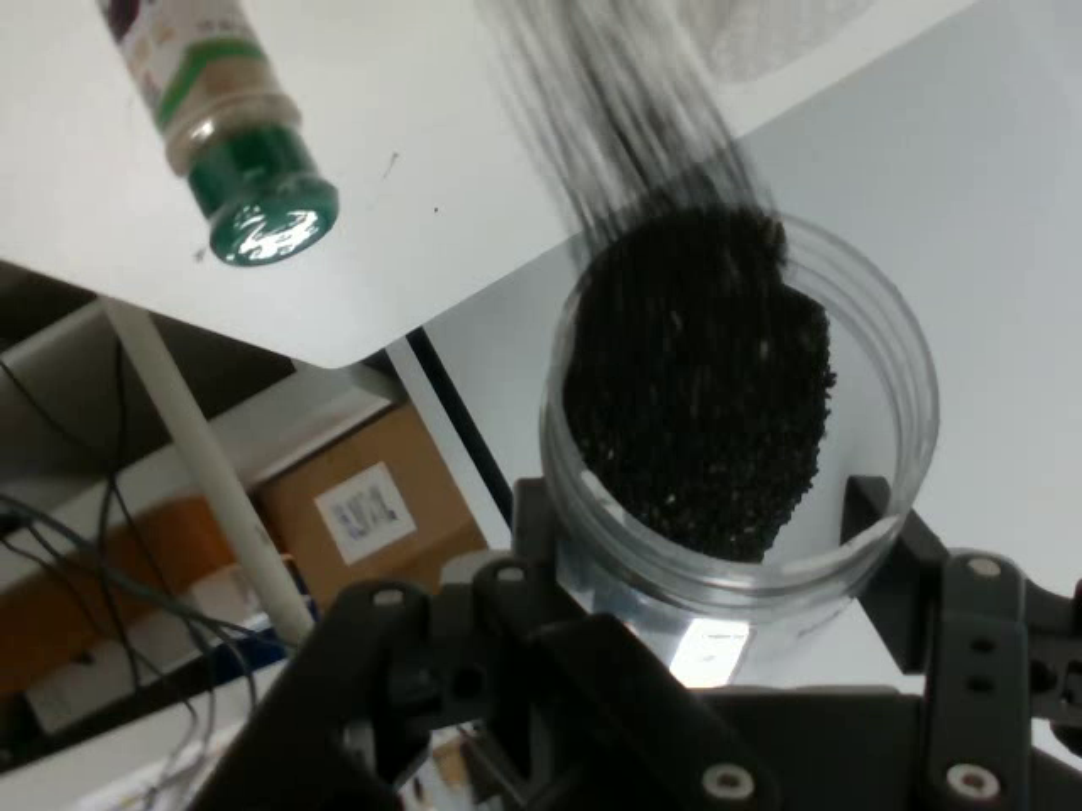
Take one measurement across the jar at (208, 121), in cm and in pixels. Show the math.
Real size ~ 3.4 cm
Edge pixels: (164, 142), (281, 88)
Apparent size = sqrt((281 - 164)**2 + (142 - 88)**2) = 129 px
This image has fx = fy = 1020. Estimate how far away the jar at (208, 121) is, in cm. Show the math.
Depth = focal length * real size / apparent size = 1020 * 3.4 / 129 = 26.9 cm
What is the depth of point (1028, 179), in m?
0.932
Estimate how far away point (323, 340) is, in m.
0.684
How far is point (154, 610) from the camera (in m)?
1.168
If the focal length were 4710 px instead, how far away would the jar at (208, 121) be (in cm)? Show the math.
Depth = focal length * real size / apparent size = 4710 * 3.4 / 129 = 124.1 cm
